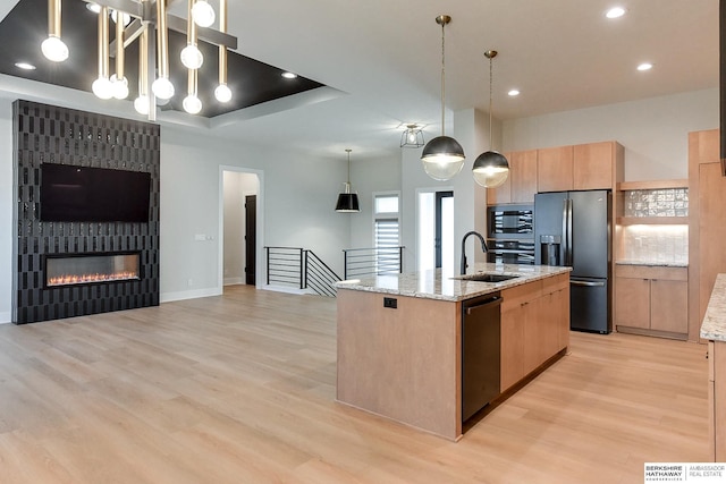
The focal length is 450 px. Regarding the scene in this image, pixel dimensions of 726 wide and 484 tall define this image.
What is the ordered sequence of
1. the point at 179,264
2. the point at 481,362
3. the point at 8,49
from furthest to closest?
the point at 179,264 > the point at 8,49 > the point at 481,362

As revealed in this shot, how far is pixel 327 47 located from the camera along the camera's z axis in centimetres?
418

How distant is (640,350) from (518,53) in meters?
3.34

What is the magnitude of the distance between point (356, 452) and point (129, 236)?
19.4ft

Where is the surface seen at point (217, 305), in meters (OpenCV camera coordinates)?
(-2.41, 1.05, 7.38)

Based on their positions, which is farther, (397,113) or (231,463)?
(397,113)

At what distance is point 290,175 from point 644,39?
721 cm

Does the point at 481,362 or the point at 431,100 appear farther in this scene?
the point at 431,100

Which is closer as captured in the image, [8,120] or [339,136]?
[8,120]

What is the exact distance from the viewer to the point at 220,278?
853cm

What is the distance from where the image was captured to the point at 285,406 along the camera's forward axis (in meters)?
3.22

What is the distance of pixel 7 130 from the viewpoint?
5.95 metres

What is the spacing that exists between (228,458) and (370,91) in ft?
14.5

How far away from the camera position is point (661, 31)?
12.5ft

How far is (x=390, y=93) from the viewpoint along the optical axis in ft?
18.4

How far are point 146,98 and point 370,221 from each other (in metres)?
8.74

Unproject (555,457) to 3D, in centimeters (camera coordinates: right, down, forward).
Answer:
(108, 121, 250)

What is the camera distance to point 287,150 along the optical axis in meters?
9.66

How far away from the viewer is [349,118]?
6.92m

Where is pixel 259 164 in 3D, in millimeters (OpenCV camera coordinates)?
(-2142, -1592, 9203)

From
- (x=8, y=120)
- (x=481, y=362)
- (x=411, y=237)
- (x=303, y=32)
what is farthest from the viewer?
(x=411, y=237)

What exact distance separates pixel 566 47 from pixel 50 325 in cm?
688

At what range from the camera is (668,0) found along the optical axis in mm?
3301
